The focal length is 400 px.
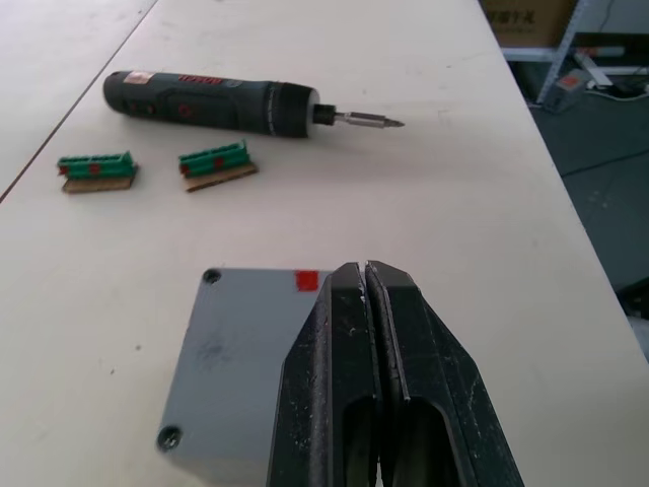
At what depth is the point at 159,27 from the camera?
17.08 inches

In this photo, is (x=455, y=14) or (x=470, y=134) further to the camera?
(x=455, y=14)

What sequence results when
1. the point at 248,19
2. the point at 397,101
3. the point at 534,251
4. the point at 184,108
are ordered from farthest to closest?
the point at 248,19 > the point at 397,101 > the point at 184,108 > the point at 534,251

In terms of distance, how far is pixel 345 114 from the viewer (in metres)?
0.306

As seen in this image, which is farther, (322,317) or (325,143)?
(325,143)

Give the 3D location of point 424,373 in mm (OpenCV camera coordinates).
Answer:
(15, 20, 60)

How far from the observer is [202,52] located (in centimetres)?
39.6

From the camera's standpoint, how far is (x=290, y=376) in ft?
0.207

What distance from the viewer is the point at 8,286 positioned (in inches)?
8.78

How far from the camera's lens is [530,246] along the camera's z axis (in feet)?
0.801

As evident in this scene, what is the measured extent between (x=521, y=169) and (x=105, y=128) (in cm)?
32.3

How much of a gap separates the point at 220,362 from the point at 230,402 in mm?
15

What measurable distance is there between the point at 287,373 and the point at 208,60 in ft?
1.288

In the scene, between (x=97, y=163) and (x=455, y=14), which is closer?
(x=97, y=163)

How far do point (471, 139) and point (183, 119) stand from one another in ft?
0.737

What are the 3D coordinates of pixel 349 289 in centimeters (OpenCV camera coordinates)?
(0.5, 0.9, 7.7)

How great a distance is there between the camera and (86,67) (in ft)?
1.245

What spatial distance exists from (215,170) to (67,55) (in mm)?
259

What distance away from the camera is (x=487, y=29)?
43.5 centimetres

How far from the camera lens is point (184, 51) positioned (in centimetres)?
39.8

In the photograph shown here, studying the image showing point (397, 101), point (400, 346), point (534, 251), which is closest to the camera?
point (400, 346)

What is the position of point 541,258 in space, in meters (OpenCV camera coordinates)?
(0.130, 0.009, 0.238)

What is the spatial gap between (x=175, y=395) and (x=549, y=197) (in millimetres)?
259
